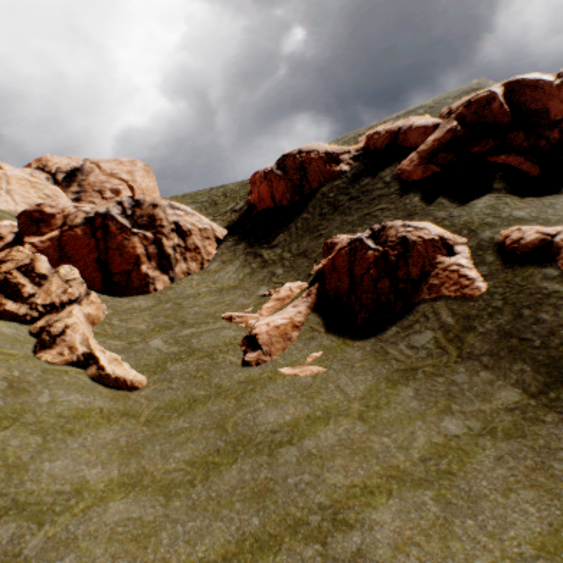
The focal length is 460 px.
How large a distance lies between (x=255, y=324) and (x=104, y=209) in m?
14.0

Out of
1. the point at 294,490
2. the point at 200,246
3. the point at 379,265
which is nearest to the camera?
the point at 294,490

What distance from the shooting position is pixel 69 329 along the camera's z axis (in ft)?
60.4

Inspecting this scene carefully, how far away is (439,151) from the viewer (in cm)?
2421

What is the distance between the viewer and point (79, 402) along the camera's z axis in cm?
1535

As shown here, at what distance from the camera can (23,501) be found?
1162 centimetres

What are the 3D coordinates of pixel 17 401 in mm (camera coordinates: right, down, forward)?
(-8674, 3927, 14758)

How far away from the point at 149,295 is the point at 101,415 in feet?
36.7

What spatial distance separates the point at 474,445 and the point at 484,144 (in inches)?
655

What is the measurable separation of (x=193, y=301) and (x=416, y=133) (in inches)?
637

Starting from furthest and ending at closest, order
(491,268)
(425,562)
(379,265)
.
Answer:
(379,265) → (491,268) → (425,562)

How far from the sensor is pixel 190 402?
628 inches

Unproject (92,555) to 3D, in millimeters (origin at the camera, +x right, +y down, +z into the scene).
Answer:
(-4378, 6329, 10463)

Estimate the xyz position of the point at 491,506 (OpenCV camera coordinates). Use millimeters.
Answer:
(4791, 5147, 10767)

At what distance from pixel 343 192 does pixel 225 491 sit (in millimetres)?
19959

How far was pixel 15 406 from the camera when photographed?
1450 cm

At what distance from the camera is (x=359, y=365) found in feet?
54.1

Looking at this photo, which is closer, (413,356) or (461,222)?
(413,356)

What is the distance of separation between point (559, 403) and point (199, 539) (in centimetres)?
1011

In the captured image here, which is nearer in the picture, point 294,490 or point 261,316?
point 294,490

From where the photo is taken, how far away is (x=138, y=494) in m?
12.2

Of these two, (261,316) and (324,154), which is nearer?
(261,316)

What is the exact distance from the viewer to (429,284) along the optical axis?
1832 centimetres
